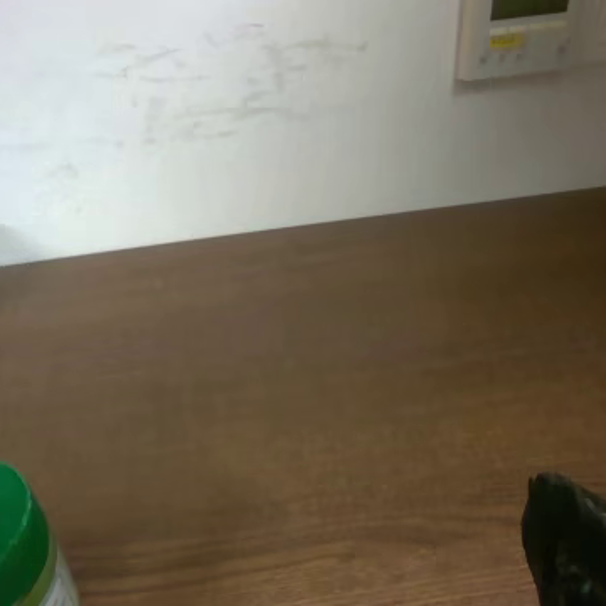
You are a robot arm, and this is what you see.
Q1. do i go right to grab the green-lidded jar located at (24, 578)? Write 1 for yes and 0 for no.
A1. 0

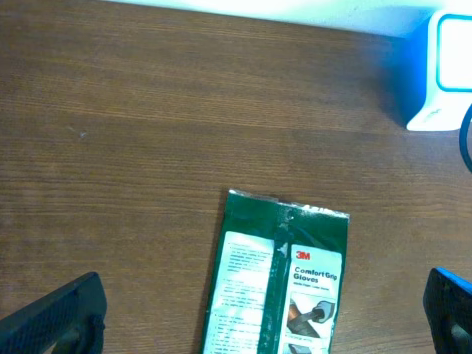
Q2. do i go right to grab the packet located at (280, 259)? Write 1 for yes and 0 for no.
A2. 1

